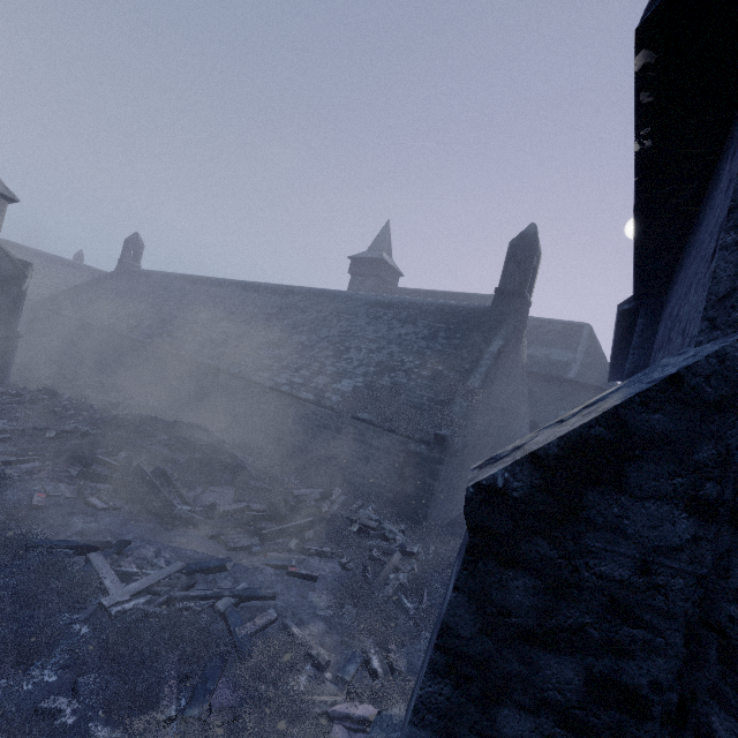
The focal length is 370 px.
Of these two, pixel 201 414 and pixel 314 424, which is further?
pixel 201 414

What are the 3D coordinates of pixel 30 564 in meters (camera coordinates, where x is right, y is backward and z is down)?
(-5.27, -5.75, 3.05)

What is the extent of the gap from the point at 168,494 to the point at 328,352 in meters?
9.57

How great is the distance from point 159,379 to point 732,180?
2426 centimetres

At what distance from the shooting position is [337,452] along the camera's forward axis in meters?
13.9

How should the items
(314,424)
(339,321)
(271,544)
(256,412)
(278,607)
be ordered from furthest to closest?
(339,321) → (256,412) → (314,424) → (271,544) → (278,607)

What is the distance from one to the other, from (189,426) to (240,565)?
28.4 feet

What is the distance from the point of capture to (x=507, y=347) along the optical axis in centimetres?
1562

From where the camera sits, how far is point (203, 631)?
514cm

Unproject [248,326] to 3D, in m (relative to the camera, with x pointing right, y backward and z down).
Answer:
(-7.09, -21.72, -2.48)

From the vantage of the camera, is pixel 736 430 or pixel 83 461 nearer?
pixel 736 430

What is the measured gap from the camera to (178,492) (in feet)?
31.0

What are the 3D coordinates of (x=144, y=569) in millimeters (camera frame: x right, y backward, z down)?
(-3986, -6559, 3556)

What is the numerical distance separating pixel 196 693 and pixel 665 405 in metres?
5.86

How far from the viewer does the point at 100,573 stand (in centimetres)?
609

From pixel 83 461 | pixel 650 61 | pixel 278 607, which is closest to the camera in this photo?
pixel 650 61

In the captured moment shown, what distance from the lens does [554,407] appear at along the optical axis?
2386cm

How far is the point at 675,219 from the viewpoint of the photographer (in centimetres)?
456

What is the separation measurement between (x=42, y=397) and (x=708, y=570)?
61.0ft

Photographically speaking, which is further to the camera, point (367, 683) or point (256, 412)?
point (256, 412)

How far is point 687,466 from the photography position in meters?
1.80

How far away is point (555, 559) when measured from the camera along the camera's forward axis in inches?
75.7

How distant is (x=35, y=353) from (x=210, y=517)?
24.9 metres
